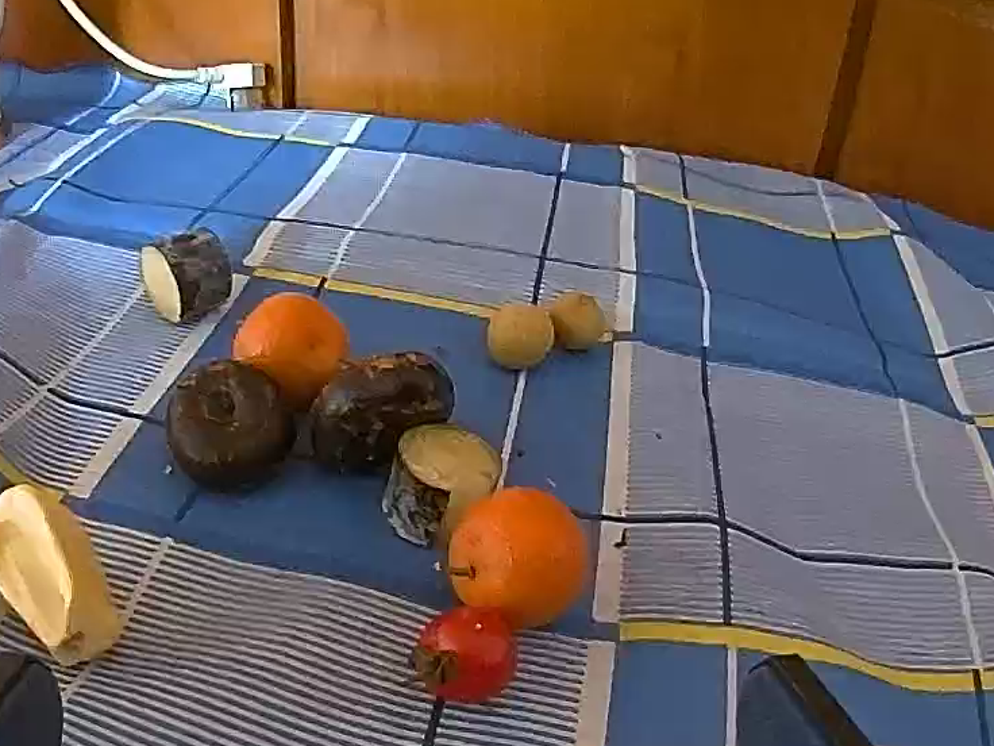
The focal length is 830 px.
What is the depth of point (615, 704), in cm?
21.2
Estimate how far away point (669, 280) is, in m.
0.385
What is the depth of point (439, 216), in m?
0.425
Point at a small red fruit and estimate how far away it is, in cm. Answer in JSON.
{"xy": [463, 649], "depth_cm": 20.4}
